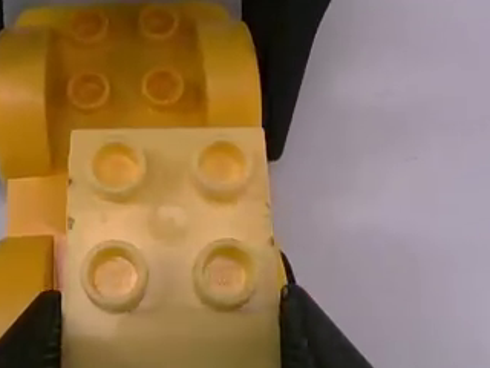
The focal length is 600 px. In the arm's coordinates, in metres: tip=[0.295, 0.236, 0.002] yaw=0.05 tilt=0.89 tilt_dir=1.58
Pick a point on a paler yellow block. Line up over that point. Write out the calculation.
Paler yellow block: at (172, 282)
Going straight down, the gripper lands at: (170, 322)
Error right in the image ≈ 0.000 m
Error up in the image ≈ 0.005 m
Image right, in the arm's axes = (cos(yaw), sin(yaw)) = (cos(0.05), sin(0.05)) = (0.999, 0.050)
Image up, in the arm's axes = (-sin(yaw), cos(yaw)) = (-0.050, 0.999)
Move = error right * image right + error up * image up = 0.000 * (0.999, 0.050) + 0.005 * (-0.050, 0.999) = (0.000, 0.005) m
Goal = tip + move = (0.295, 0.236) + (0.000, 0.005) = (0.295, 0.241) m
Length of the move = sqrt(0.000^2 + 0.005^2) = 0.005 m
Lined up before the move (within 0.02 m)? 0.005 < 0.02, so yes
